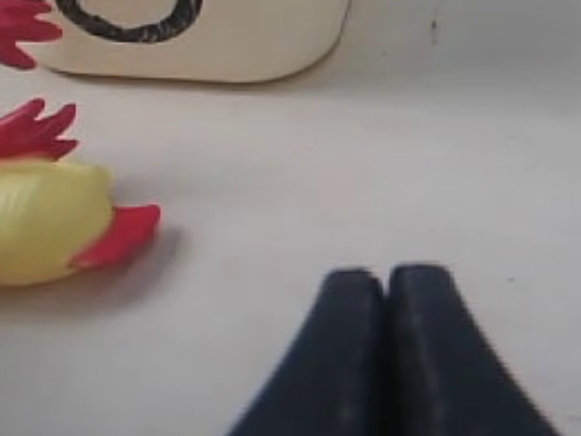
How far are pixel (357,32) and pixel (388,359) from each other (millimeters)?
442 mm.

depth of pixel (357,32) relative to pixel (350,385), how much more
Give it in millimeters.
434 mm.

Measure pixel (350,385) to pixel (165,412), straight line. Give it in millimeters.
271 mm.

